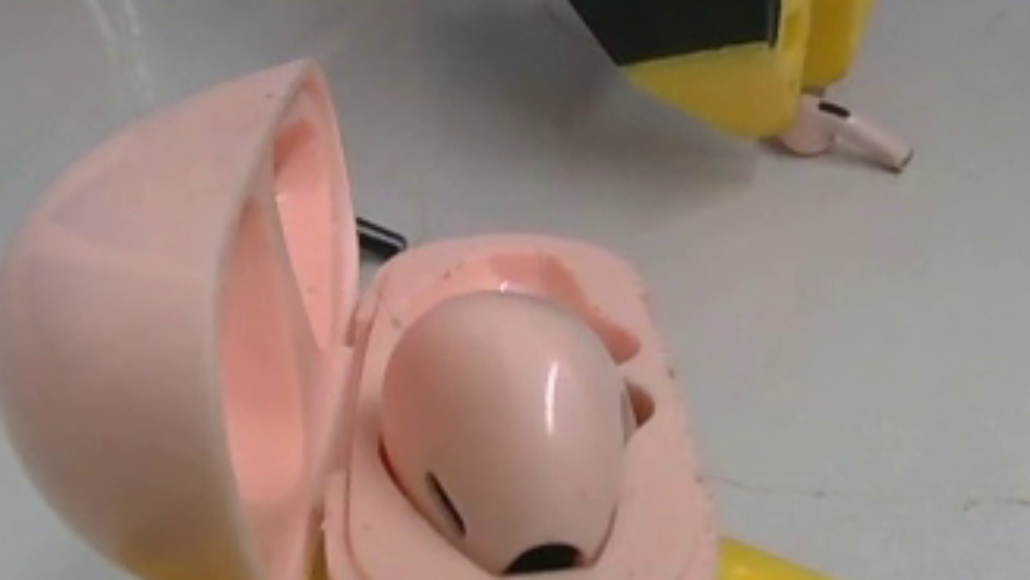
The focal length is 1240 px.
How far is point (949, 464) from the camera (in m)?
0.217
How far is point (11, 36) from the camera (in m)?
0.386
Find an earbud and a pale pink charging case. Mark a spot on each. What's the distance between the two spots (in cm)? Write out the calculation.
Earbud: pixel (508, 405), depth ≈ 6.1 cm
Pale pink charging case: pixel (193, 351), depth ≈ 5.4 cm
Offset across the image ≈ 1.4 cm
Depth offset = 6.1 − 5.4 = 0.7 cm
Total distance = √(offset across the image² + depth offset²) = √(1.4² + 0.7²) = 1.6 cm
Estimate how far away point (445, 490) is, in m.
0.062
